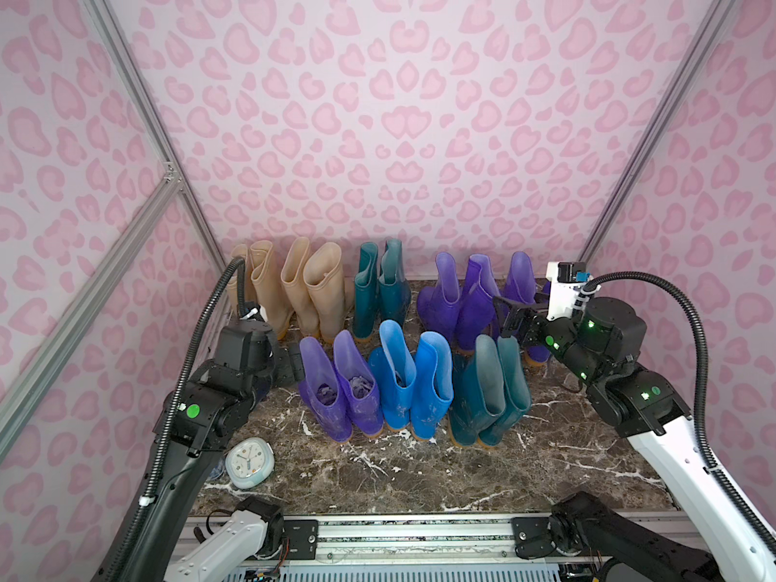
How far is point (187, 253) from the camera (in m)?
1.04
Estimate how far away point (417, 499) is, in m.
0.80
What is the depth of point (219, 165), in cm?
96.3
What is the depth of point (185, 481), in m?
0.40
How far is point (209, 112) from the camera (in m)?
0.87
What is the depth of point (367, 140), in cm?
92.6
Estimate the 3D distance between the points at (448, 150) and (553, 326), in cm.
59.0
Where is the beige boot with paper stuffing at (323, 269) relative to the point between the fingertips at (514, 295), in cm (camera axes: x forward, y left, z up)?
27.9, 39.6, 7.8
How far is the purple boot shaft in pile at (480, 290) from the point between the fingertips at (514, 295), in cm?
18.0
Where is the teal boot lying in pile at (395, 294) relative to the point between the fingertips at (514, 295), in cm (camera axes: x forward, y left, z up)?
21.0, 21.1, 1.0
